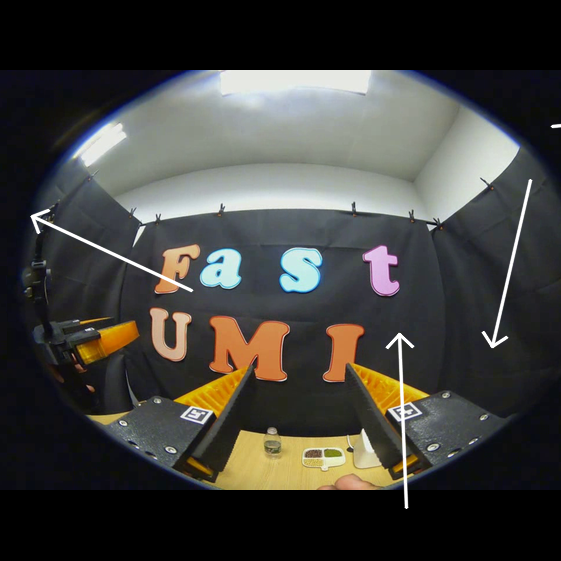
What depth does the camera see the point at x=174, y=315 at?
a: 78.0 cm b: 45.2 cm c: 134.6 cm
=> a
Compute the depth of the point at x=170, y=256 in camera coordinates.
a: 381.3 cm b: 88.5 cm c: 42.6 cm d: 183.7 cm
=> b
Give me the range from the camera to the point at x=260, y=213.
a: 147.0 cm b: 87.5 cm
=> b
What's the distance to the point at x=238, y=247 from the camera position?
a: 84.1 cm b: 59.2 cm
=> a
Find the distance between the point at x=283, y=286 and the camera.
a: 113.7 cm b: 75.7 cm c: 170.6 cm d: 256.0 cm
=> b
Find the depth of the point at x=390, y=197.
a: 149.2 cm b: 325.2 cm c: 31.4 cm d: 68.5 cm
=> a
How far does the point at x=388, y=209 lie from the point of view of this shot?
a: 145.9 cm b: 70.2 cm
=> a
